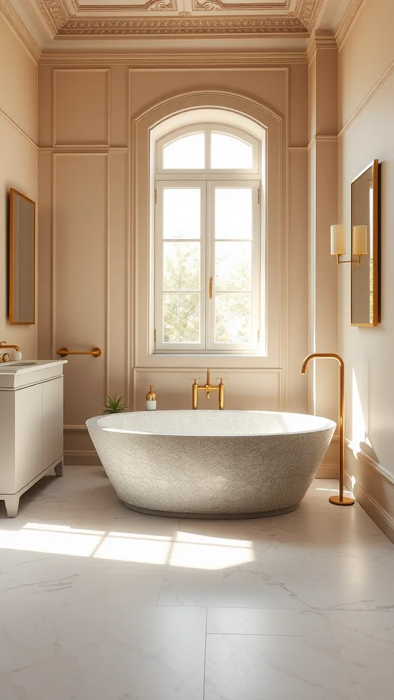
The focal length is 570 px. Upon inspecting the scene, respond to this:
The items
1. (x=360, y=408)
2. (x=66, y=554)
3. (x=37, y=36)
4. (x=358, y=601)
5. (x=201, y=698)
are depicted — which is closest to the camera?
(x=201, y=698)

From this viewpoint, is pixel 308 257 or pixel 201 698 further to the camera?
pixel 308 257

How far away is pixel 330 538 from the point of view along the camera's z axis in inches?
101

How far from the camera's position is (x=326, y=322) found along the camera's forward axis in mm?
3648

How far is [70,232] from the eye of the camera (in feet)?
12.9

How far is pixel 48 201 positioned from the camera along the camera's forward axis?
392 cm

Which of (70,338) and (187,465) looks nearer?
(187,465)

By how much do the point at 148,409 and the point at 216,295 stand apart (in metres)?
0.95

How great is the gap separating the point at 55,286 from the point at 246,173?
156 centimetres

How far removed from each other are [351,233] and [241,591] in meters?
2.03

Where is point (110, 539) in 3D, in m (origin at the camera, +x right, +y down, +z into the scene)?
(-0.38, 0.84, 2.54)

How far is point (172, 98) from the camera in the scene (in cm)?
388

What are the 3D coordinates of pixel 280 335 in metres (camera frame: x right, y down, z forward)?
(0.57, -0.10, 3.89)

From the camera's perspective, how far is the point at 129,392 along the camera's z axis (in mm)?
3926

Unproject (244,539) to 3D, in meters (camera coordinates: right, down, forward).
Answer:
(0.21, 0.84, 2.54)

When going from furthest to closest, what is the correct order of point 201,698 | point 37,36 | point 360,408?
point 37,36 → point 360,408 → point 201,698

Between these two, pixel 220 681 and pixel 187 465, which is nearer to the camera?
pixel 220 681

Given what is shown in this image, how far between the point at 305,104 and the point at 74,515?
9.85 feet

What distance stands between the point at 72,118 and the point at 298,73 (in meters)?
1.57

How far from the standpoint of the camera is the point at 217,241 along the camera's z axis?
13.2 ft

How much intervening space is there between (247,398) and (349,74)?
2.11m

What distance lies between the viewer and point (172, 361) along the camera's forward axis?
3918mm

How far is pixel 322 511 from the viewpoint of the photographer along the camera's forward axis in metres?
2.96
